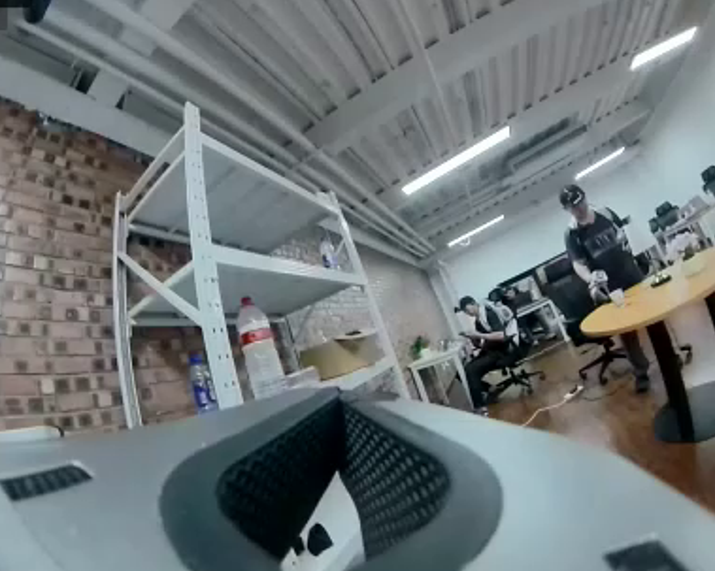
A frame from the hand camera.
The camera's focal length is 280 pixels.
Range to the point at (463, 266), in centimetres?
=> 516.2 cm
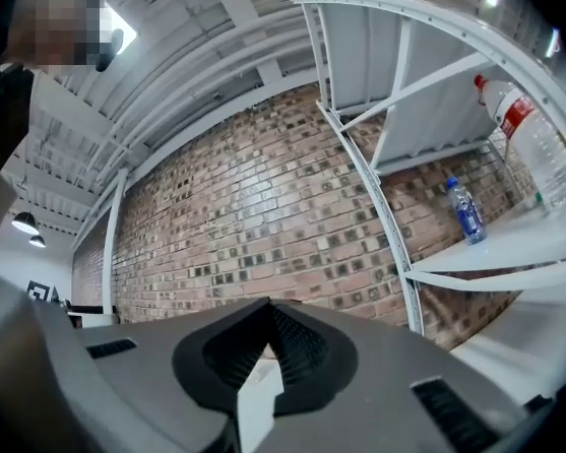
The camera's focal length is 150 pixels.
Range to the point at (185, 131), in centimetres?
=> 121.7 cm
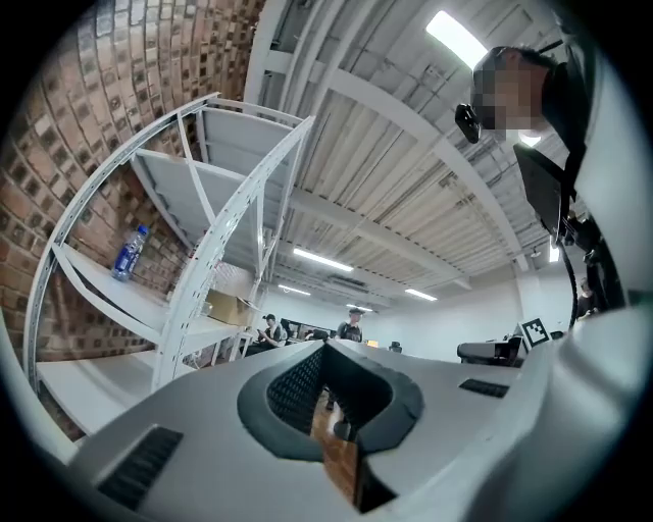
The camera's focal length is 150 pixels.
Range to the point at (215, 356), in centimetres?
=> 209.1 cm
